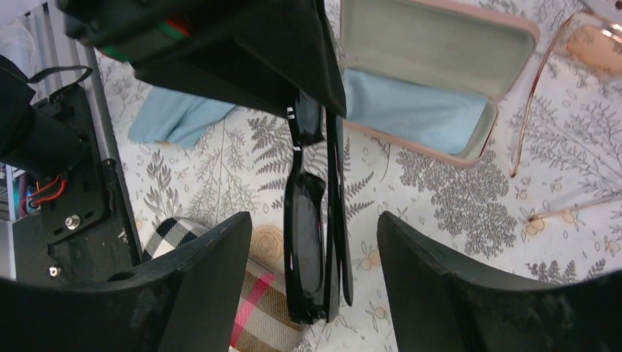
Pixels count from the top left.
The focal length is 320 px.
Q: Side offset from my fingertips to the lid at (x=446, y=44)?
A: For the lid at (x=446, y=44): 4.4 in to the right.
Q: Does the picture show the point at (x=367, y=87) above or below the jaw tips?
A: The point at (x=367, y=87) appears above the jaw tips in the picture.
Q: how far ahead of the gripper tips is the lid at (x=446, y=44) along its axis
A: Something like 6.9 in.
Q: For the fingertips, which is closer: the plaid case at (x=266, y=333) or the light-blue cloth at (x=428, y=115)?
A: I'd say the plaid case.
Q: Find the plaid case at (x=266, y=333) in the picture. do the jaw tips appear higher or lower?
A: In the picture, the jaw tips appear higher than the plaid case at (x=266, y=333).
